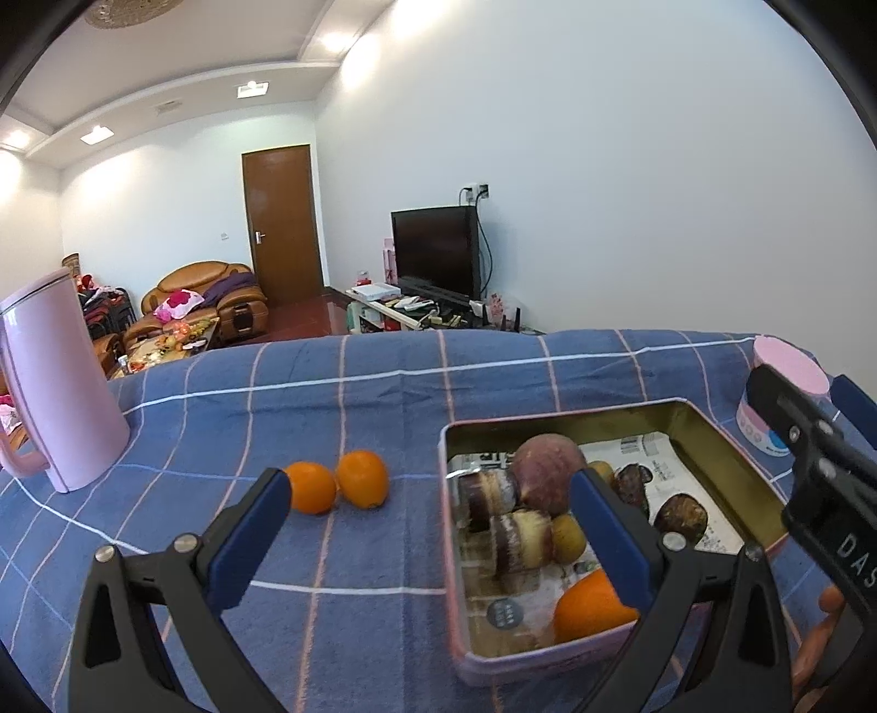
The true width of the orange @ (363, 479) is 3.3 centimetres.
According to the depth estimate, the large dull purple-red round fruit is 17.3 centimetres from the camera.
